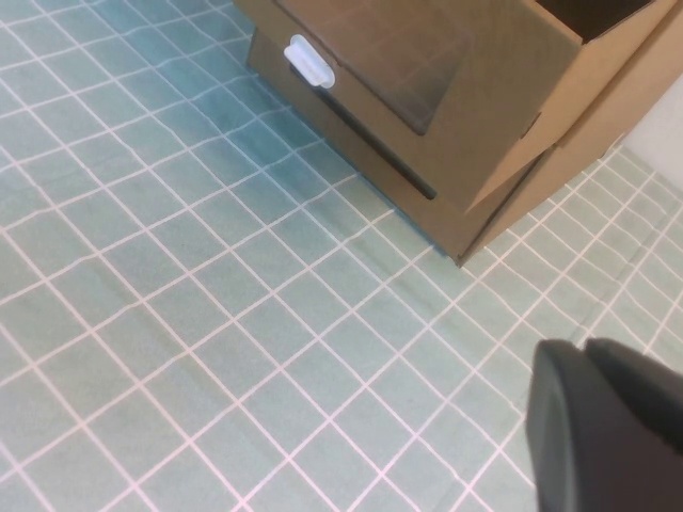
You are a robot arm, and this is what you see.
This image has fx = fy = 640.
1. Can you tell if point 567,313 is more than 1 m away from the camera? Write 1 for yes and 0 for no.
0
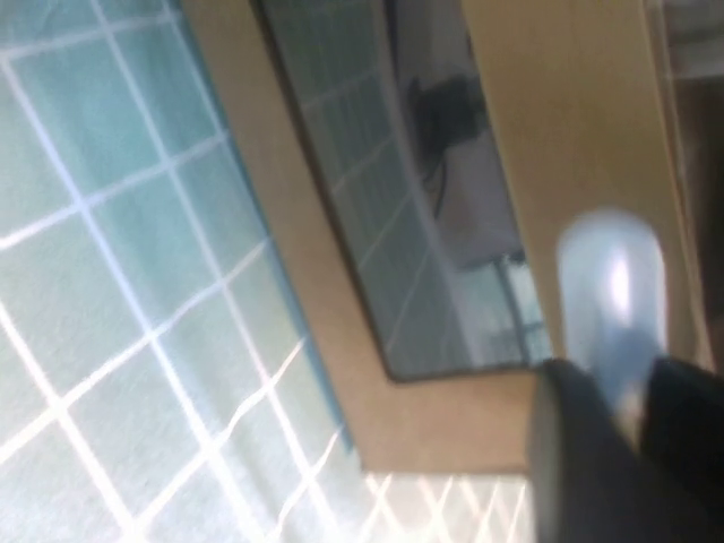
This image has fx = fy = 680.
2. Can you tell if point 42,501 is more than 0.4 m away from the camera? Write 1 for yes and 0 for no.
0
